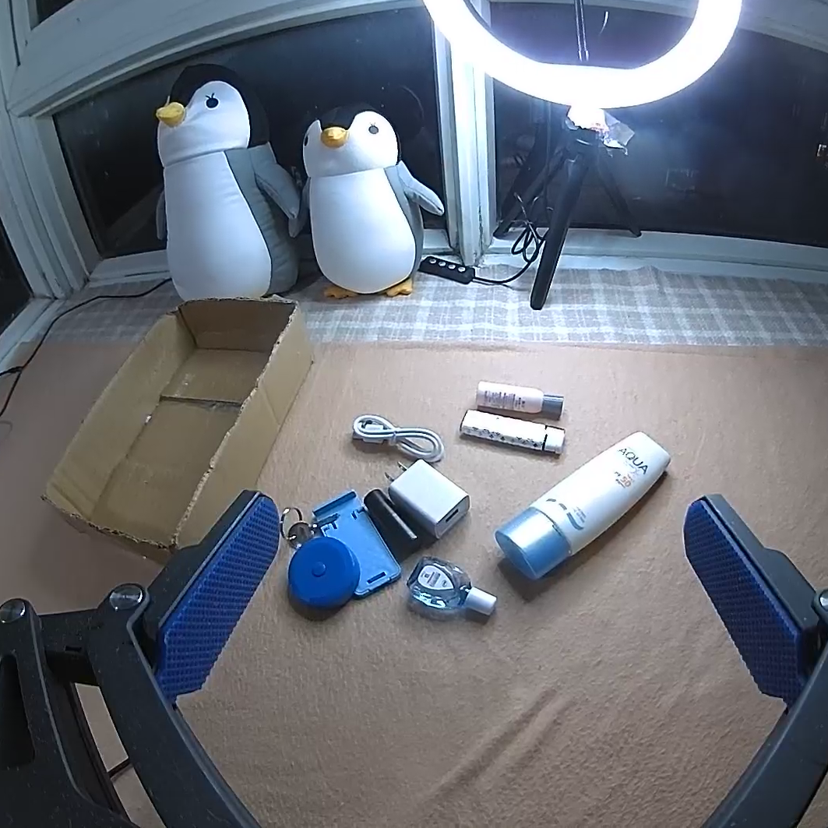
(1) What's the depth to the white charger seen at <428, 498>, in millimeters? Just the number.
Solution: 315
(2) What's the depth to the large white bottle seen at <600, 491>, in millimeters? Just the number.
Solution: 308
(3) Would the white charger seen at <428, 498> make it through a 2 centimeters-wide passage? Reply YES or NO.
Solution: NO
